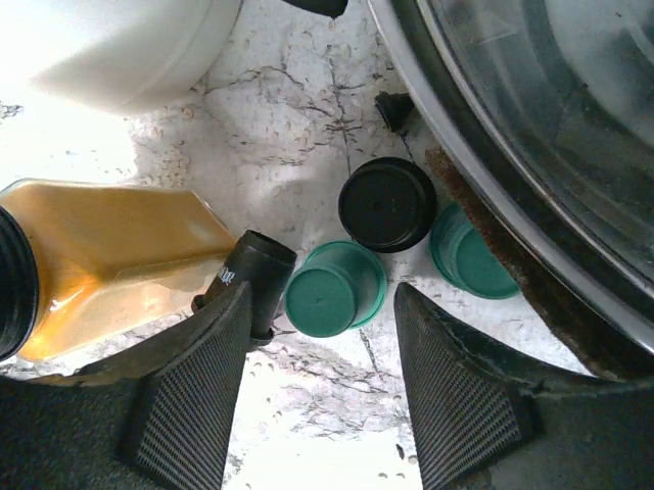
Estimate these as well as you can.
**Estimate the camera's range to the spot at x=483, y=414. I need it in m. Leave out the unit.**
0.065

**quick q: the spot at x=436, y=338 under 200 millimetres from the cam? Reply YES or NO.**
YES

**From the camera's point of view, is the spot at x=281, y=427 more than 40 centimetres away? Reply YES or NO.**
NO

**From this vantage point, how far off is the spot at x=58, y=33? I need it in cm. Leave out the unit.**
12.3

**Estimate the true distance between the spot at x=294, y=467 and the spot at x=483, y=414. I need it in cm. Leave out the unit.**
14.9

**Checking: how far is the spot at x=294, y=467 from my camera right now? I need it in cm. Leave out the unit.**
18.6

